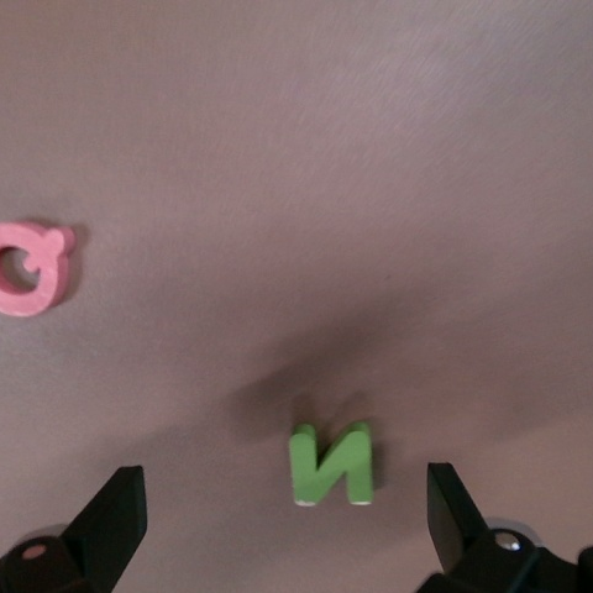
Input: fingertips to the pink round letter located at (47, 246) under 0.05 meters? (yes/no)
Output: No.
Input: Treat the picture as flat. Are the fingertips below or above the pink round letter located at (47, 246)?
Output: Below.
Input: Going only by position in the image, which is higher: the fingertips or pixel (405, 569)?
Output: The fingertips.
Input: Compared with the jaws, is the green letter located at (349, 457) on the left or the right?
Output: Right.
